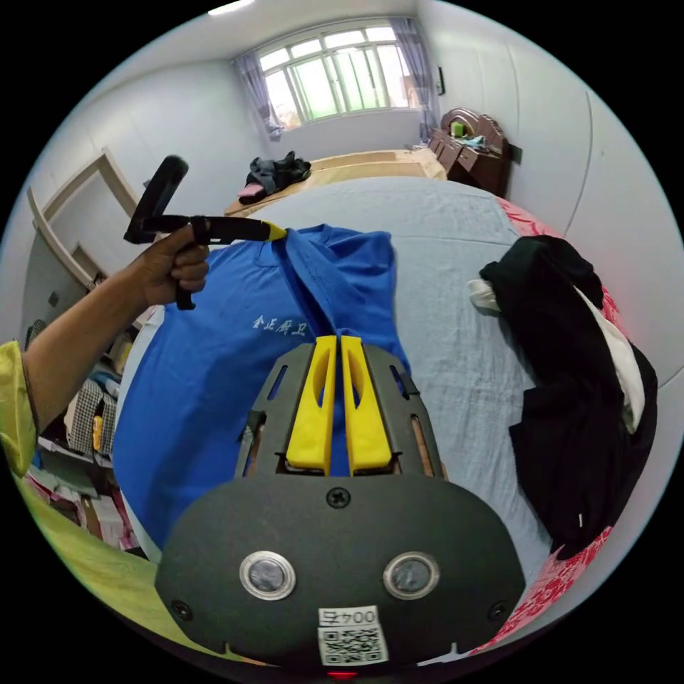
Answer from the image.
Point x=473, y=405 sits 0.195 m from the camera.
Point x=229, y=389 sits 0.270 m from the camera.
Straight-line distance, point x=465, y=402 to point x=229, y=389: 0.323 m.
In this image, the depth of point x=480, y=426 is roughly 0.181 m.
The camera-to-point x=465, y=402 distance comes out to 0.198 m.
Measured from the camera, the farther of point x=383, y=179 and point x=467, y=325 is point x=383, y=179.
